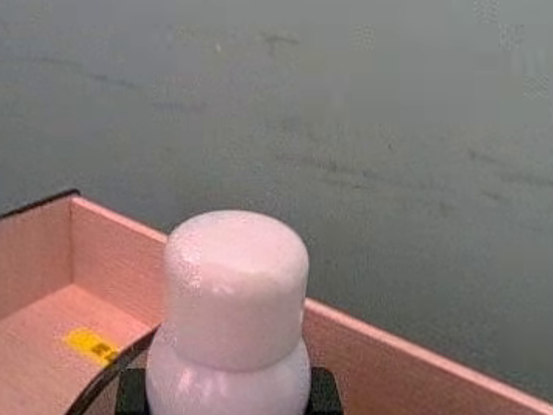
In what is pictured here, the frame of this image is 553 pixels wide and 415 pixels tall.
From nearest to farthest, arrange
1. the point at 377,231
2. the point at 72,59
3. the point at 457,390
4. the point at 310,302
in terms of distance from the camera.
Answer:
the point at 457,390 < the point at 310,302 < the point at 377,231 < the point at 72,59

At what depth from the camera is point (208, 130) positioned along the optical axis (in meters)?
0.352

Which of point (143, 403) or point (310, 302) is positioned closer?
point (143, 403)

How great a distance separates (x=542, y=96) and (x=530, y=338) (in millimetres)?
114

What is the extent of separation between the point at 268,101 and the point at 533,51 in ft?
0.416

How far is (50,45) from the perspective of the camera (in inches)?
15.40

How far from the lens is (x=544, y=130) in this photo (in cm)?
26.9

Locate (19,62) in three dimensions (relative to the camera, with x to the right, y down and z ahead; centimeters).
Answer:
(-18.2, -10.3, 41.1)

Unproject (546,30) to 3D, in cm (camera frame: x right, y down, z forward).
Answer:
(10.6, -7.1, 25.5)

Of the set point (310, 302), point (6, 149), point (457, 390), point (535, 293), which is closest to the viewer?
point (457, 390)

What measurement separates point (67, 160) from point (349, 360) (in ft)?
0.873

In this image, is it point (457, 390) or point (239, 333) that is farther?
point (457, 390)

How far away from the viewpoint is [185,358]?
138mm

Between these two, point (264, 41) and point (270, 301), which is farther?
point (264, 41)

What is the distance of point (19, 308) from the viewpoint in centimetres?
30.4

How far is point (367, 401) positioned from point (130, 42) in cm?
24.2

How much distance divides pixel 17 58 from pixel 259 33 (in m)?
0.199

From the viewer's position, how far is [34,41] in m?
0.396

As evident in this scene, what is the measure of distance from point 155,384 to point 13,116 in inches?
13.94

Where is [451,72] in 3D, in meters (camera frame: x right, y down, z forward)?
(0.076, -0.060, 0.278)

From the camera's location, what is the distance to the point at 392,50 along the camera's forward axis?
0.287 metres

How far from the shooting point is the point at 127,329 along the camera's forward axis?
30.4 cm

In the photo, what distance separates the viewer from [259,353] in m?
0.136
